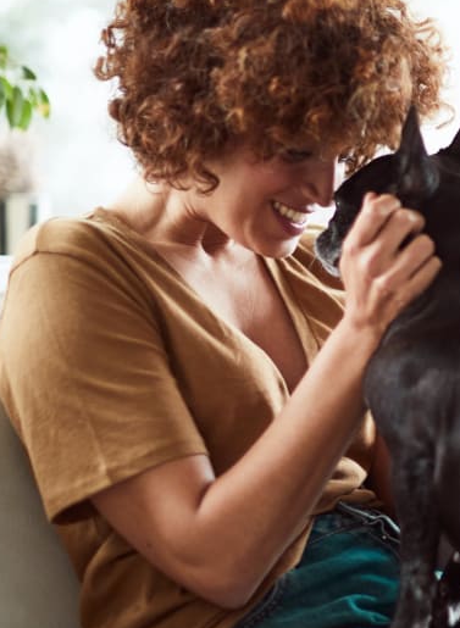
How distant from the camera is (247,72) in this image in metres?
1.25

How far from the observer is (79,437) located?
119 cm

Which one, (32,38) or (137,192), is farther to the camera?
(32,38)

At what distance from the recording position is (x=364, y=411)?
3.91 ft

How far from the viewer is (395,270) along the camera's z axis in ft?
3.65

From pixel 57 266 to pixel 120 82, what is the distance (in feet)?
0.91

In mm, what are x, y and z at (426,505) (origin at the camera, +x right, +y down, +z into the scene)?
(177, 172, 1059)

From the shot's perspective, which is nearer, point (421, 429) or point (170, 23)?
point (421, 429)

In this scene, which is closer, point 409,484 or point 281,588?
point 409,484

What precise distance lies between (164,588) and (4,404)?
30 cm

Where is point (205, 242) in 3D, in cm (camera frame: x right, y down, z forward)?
(-3, -9, 149)

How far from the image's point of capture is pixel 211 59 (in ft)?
4.29

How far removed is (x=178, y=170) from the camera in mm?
1347

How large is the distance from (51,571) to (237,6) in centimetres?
67

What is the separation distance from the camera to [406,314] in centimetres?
113

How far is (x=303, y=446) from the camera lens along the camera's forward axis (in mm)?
1158

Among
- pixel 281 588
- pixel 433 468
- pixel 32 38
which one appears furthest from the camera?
pixel 32 38

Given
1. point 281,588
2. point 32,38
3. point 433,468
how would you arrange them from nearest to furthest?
point 433,468, point 281,588, point 32,38

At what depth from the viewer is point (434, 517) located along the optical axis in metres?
1.06

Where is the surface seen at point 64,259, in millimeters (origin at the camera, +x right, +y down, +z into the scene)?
(-178, -59, 1270)

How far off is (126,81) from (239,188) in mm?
193

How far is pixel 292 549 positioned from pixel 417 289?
348 millimetres

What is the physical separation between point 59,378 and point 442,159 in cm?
45
